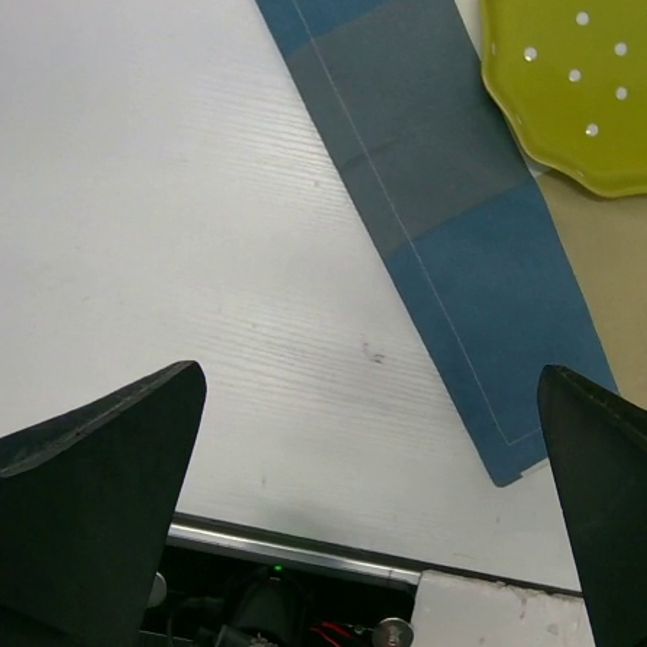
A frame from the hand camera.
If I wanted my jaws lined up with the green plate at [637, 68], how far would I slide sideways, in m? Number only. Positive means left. -0.155
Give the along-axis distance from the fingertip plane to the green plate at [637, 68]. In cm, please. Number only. 25.1
